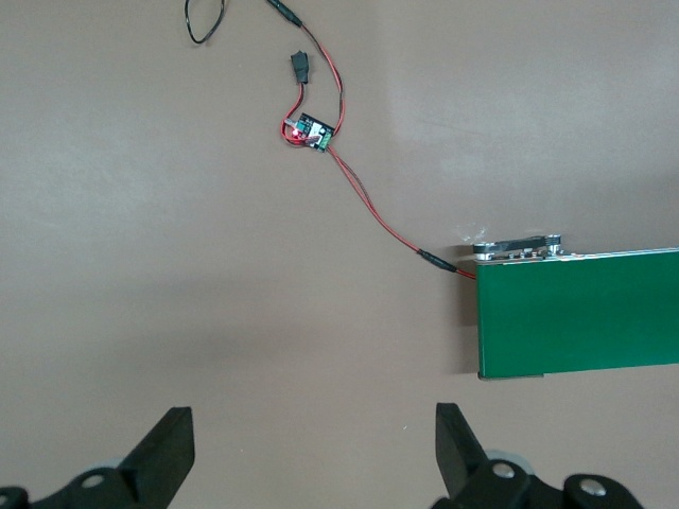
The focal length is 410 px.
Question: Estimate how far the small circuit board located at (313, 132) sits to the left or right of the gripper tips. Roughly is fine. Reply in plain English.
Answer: 3 cm to the left to line up with the small circuit board located at (313, 132).

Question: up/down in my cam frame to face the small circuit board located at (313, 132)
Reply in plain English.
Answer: The gripper should go up.

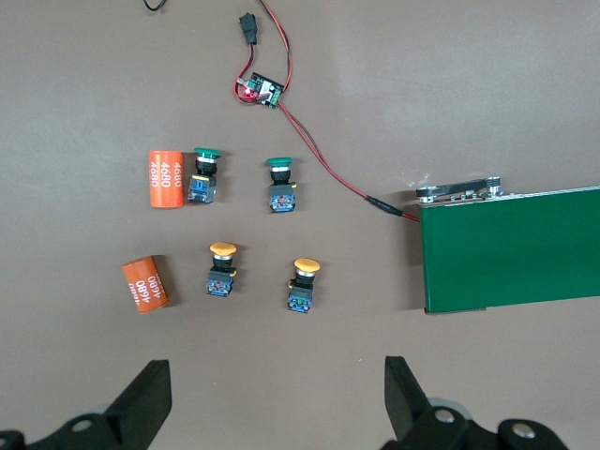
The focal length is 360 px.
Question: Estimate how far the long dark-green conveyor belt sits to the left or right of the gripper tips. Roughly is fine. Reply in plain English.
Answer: 29 cm to the right to line up with the long dark-green conveyor belt.

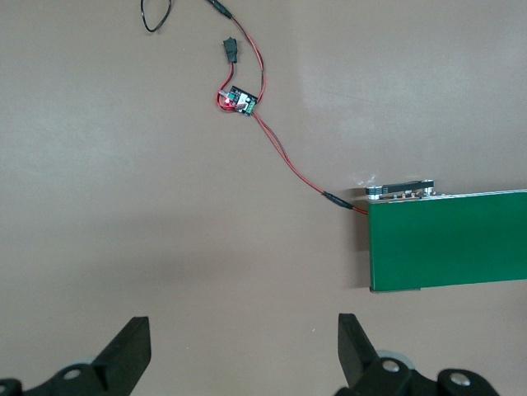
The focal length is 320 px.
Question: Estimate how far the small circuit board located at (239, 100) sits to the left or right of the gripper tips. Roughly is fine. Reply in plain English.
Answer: 4 cm to the left to line up with the small circuit board located at (239, 100).

